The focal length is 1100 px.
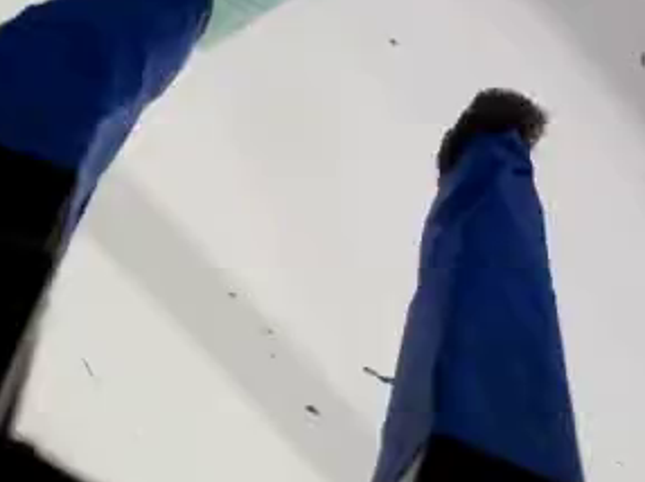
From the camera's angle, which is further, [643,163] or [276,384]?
[276,384]

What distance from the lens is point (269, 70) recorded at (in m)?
0.238

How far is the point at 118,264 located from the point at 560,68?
149mm

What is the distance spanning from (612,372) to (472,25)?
0.085 meters

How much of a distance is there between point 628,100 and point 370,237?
76 millimetres

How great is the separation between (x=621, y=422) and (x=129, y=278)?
5.40 inches

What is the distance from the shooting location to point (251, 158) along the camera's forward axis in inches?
10.14

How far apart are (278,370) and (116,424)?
0.259ft

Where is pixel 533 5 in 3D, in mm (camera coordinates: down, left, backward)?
(-43, -38, -197)

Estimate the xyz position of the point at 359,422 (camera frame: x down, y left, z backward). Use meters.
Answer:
(0.048, -0.010, -0.295)

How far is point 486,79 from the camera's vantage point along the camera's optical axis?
212 millimetres

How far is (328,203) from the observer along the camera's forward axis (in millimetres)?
254

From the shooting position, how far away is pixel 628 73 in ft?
0.639

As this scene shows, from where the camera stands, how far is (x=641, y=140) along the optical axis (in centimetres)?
20.2

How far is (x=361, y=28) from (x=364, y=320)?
8.1 cm

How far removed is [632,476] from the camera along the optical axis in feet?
0.835

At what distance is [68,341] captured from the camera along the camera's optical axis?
340mm

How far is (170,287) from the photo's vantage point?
0.988 feet

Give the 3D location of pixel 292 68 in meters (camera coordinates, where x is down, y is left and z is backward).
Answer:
(-0.037, 0.006, -0.235)
